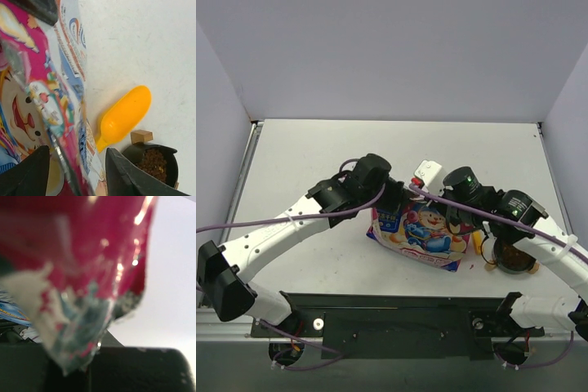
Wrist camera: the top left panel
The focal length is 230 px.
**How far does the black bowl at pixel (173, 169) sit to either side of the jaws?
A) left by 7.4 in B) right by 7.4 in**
B

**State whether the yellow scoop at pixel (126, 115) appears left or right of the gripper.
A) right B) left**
A

